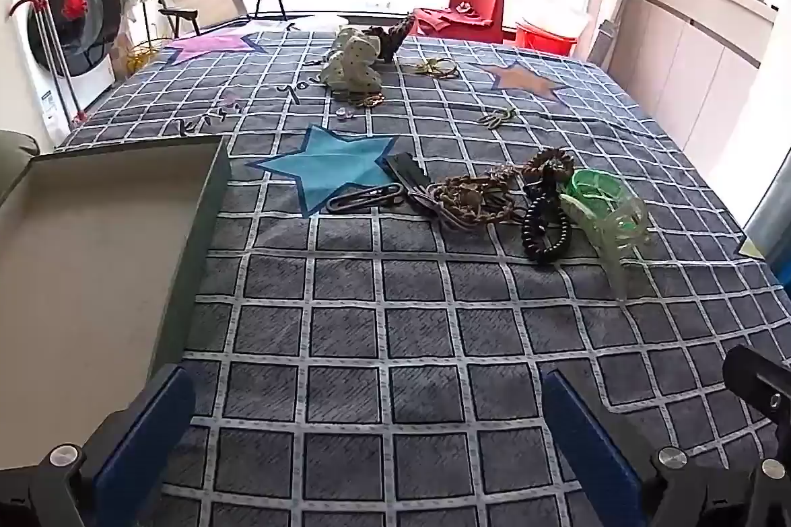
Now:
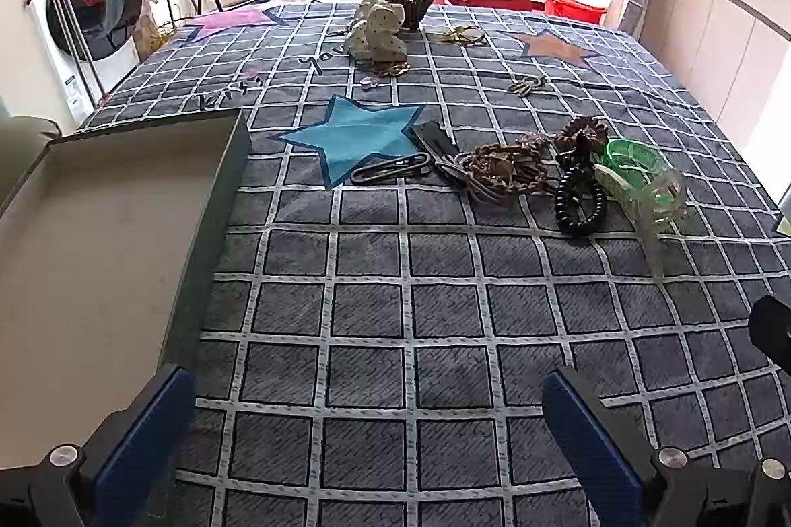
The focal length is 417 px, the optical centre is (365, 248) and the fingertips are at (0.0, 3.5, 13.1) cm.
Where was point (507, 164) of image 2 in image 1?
[476, 195]
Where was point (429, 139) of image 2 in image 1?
[401, 170]
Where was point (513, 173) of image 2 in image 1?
[482, 203]
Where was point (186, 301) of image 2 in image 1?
[171, 322]
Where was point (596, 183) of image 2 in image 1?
[562, 212]
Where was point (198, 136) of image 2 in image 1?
[179, 161]
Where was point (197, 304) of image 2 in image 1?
[181, 325]
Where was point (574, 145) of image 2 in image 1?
[541, 176]
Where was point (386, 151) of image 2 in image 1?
[361, 181]
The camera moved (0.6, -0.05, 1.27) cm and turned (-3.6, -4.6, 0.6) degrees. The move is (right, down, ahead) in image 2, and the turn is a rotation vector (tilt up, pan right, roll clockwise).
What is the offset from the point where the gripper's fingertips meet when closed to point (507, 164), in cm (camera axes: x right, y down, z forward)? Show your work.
Same point in image 1: (476, 195)
Lens distortion: small
Corrected for the turn = (476, 195) rotated by (3.6, 4.6, -0.6) degrees = (513, 165)
Disparity in x = 513 - 507 = 6 px, too small to triangulate
Depth: about 28.6 cm
Right of the camera: about 10.2 cm
Down from the camera: about -6.1 cm
From the fingertips = (right, down, depth) - fingertips = (10.2, -6.1, 28.6) - (0.0, 3.5, 13.1) = (10.2, -9.6, 15.5) cm
Would the fingertips close on that exact spot? no
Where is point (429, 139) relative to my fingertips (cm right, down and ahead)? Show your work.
Same point in image 1: (401, 170)
Lens distortion: small
Corrected for the turn = (401, 170) rotated by (3.6, 4.6, -0.6) degrees = (435, 141)
Disparity in x = 435 - 429 = 6 px, too small to triangulate
Depth: about 31.5 cm
Right of the camera: about 4.9 cm
Down from the camera: about -8.5 cm
From the fingertips = (right, down, depth) - fingertips = (4.9, -8.5, 31.5) - (0.0, 3.5, 13.1) = (4.9, -12.0, 18.4) cm
Would the fingertips close on that exact spot? no
